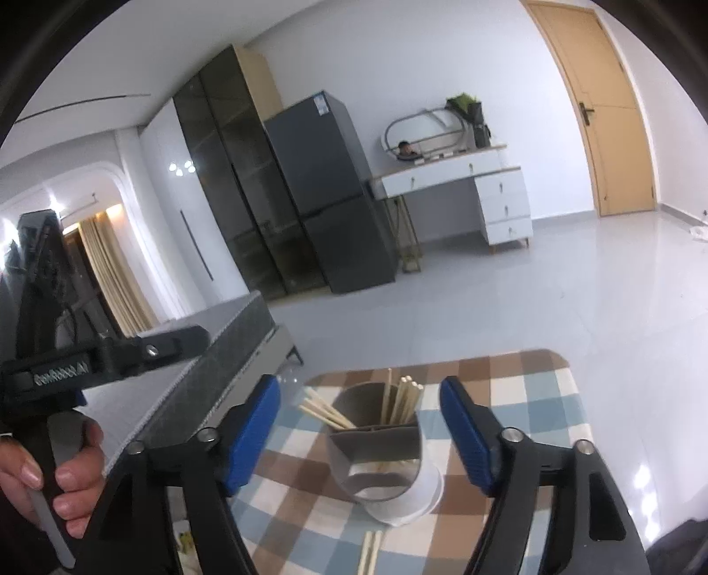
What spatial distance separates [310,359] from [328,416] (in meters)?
1.14

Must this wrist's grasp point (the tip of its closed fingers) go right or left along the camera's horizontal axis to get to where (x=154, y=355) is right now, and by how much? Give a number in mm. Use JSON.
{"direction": "left", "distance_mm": 100}

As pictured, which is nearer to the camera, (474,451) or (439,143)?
(474,451)

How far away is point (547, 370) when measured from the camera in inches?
15.66

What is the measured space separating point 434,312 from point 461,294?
20.6 centimetres

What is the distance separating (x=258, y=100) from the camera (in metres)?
1.52

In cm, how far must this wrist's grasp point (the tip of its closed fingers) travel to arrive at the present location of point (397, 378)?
43.8

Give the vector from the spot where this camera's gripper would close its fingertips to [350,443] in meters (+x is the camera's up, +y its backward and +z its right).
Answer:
(-0.120, -0.158, -0.013)

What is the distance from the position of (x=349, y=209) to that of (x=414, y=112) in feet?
3.27

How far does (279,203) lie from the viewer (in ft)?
6.09

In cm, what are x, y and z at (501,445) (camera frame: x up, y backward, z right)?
(-4.1, -6.6, 4.2)

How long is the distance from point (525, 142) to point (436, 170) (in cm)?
96.2

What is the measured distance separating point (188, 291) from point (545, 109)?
3.71m

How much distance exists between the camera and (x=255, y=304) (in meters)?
1.16

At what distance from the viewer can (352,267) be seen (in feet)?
6.24

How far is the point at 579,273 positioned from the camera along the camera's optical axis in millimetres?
1154

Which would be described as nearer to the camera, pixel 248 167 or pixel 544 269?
pixel 544 269

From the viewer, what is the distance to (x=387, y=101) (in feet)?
5.50

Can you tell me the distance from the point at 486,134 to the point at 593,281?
125.3 centimetres

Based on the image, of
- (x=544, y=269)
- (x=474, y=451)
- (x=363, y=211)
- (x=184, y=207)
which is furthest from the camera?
(x=184, y=207)

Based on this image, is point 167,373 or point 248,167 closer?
point 167,373

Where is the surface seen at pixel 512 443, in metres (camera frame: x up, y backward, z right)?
(-0.040, -0.065, 0.045)

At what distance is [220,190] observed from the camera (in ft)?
6.24

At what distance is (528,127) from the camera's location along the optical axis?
1489 mm

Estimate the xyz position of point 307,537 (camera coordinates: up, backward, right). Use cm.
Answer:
(-33.6, -28.6, -7.7)

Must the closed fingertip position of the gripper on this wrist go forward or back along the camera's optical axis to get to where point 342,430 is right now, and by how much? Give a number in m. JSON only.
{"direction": "forward", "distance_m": 0.161}

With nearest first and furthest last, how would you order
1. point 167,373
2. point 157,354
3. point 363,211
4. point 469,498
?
point 157,354 < point 469,498 < point 167,373 < point 363,211
